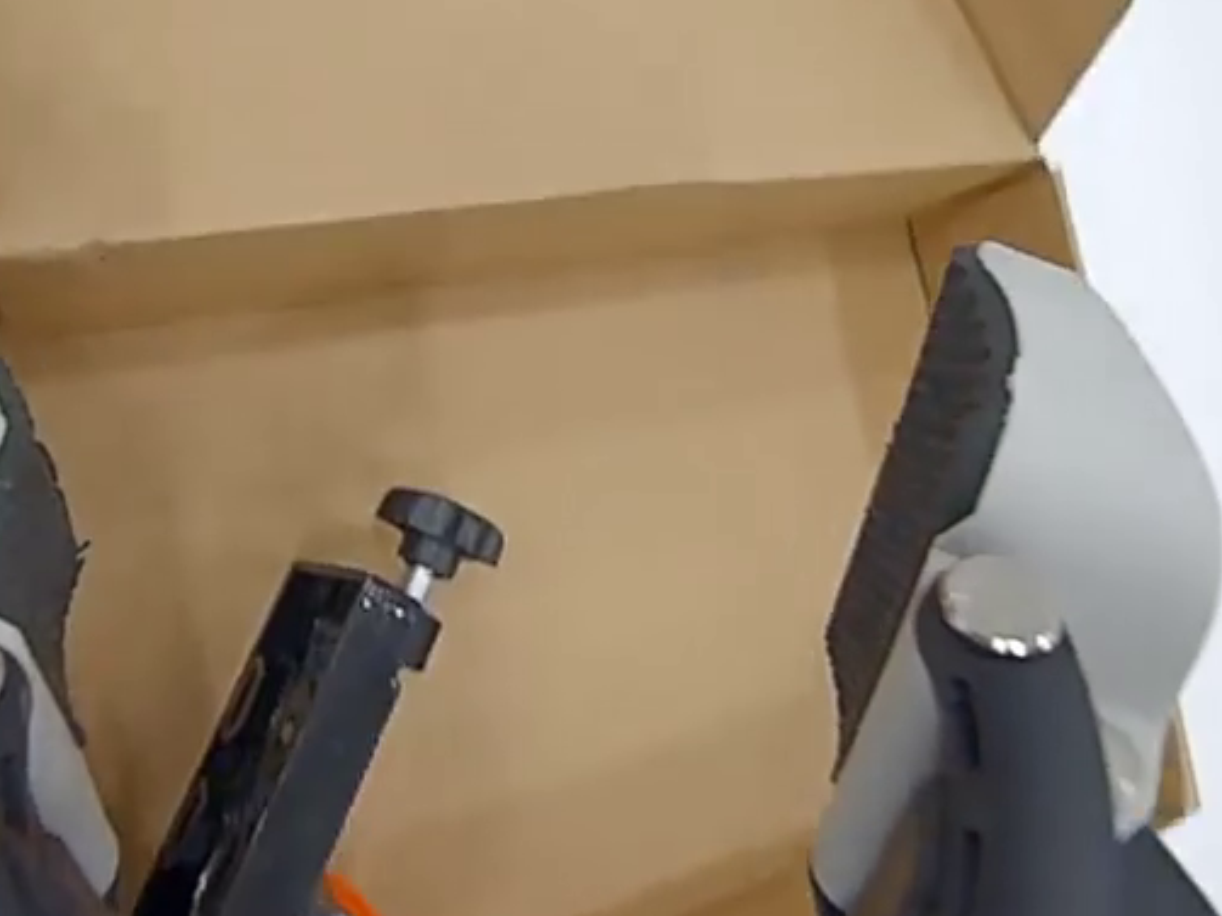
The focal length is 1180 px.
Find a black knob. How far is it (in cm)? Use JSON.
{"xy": [443, 535], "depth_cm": 28.9}
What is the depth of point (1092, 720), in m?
0.079
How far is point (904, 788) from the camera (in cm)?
8.1
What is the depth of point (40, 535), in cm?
10.7
